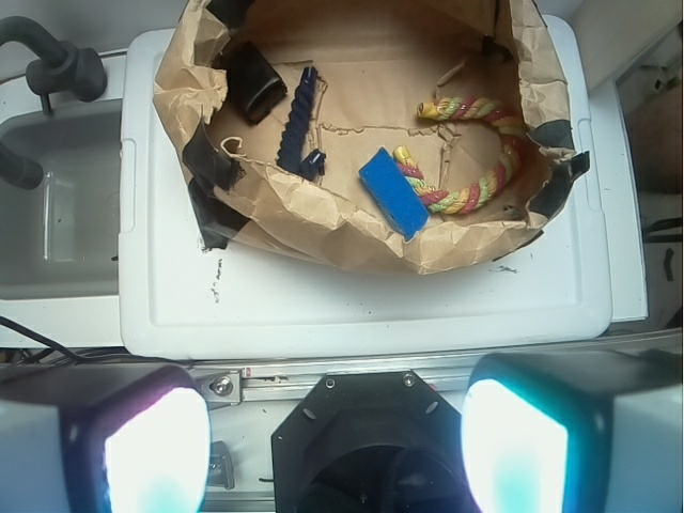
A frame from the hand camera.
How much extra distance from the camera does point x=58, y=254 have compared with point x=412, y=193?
It's 5.1 cm farther away.
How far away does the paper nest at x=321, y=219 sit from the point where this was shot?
18.4 cm from the camera.
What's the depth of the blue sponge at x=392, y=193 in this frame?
Maybe 27.6 cm.
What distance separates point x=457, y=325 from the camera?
28.6 cm.
